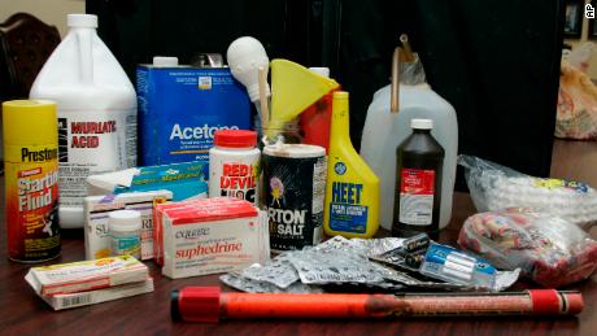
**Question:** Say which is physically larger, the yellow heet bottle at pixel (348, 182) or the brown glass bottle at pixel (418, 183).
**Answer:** the yellow heet bottle

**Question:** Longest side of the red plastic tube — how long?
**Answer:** roughly 41.5 cm

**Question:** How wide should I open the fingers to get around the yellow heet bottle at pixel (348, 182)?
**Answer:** roughly 6.5 cm

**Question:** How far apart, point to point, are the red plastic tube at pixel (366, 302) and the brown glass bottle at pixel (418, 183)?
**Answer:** roughly 23.0 cm

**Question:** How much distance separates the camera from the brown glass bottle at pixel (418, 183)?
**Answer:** roughly 118.5 cm

